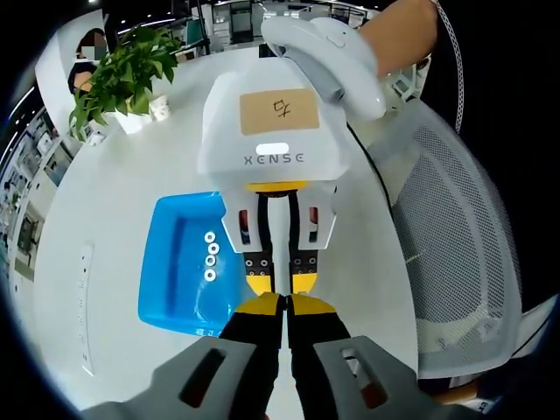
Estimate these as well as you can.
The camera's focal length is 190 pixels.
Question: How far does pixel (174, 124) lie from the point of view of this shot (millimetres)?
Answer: 404

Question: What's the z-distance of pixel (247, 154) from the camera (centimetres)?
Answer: 5.6

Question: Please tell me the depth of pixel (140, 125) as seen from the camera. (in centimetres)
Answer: 40.7

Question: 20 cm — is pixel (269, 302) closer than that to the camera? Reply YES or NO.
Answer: YES.

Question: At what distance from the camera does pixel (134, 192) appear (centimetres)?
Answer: 28.5

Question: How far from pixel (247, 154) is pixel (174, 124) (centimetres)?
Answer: 50.3

